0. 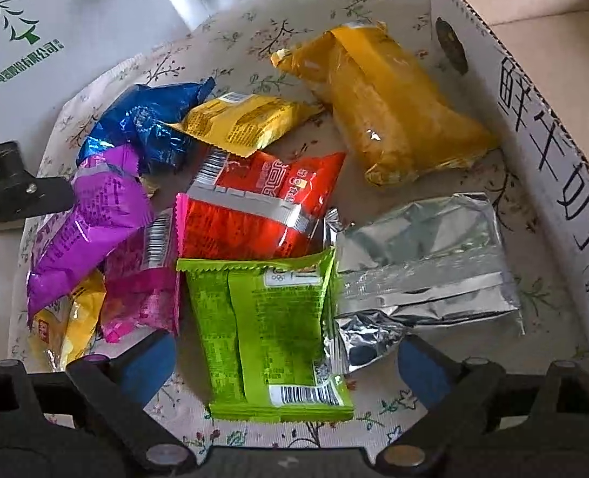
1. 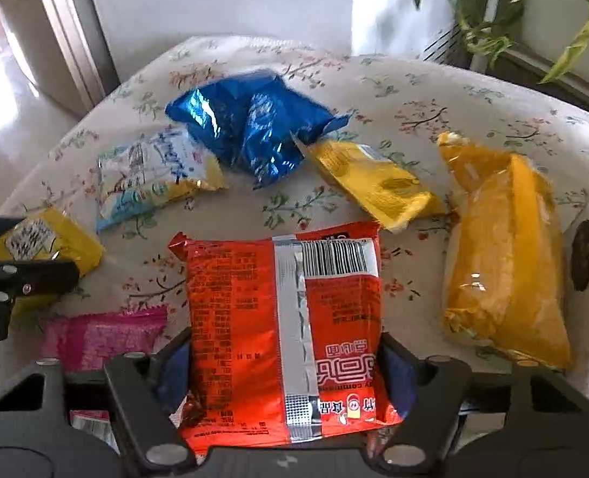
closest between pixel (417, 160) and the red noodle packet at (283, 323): red noodle packet at (283, 323)
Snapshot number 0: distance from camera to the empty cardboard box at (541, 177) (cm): 15
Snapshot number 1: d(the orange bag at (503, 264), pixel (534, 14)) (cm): 48
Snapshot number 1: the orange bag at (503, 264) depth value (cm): 15
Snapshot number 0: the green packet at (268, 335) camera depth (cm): 17
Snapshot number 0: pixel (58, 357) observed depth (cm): 20
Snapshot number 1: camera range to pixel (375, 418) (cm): 11
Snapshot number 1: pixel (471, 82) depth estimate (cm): 31
